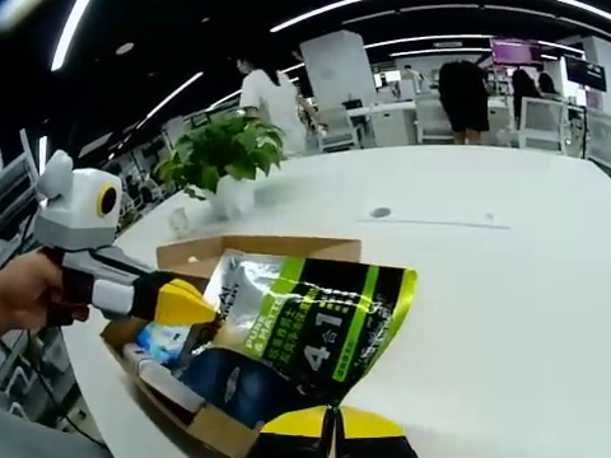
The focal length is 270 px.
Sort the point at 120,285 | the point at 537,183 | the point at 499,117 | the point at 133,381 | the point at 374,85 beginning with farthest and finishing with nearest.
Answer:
1. the point at 374,85
2. the point at 499,117
3. the point at 537,183
4. the point at 133,381
5. the point at 120,285

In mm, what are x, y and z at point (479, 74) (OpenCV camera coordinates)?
(1514, -1550, 1819)

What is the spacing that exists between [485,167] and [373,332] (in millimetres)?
708

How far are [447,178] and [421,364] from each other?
521 mm

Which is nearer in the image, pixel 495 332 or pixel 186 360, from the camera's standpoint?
pixel 186 360

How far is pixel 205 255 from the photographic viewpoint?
0.494 meters

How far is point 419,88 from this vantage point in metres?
4.632

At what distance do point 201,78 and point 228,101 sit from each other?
0.974 m

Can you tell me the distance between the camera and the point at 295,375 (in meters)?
0.136

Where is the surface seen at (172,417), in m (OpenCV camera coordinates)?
(-0.115, 0.145, 0.159)

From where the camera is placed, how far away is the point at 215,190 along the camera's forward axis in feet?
2.088

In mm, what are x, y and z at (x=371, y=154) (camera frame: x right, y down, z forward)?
(239, -288, 972)

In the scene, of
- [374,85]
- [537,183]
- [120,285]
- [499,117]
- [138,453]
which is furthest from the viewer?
[374,85]

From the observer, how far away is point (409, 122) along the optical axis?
280.4 centimetres

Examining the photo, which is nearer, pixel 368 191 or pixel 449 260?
pixel 449 260

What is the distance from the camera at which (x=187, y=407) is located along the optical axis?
7.19 inches

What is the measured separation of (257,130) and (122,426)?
0.731 meters

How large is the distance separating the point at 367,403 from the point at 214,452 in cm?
16.8

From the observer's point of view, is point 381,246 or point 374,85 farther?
point 374,85

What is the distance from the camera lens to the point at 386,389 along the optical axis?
210mm

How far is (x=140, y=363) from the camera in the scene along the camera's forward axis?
28.1 centimetres

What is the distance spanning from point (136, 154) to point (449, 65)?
20.051 feet

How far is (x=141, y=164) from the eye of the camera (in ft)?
17.470
